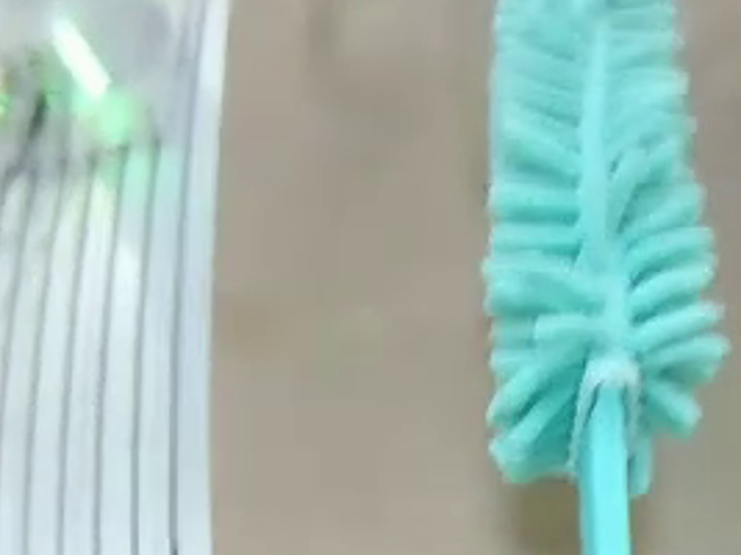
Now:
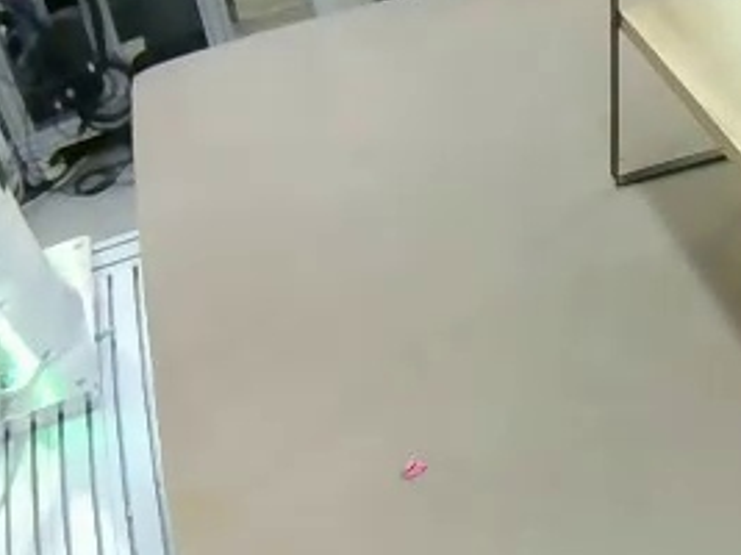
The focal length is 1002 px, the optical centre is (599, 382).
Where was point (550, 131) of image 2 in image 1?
out of view
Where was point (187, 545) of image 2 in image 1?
[223, 358]
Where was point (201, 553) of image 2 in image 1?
[237, 371]
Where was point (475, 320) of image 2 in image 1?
hidden
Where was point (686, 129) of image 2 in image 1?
out of view
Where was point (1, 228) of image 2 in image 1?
out of view
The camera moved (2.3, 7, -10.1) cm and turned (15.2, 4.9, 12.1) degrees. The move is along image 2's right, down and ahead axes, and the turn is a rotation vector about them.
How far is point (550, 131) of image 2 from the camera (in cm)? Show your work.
Same point in image 1: out of view, so can't triangulate
Depth ≈ 86.5 cm
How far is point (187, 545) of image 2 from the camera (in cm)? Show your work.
Same point in image 1: (223, 358)
Lens distortion: too large to triangulate
Depth ≈ 60.3 cm
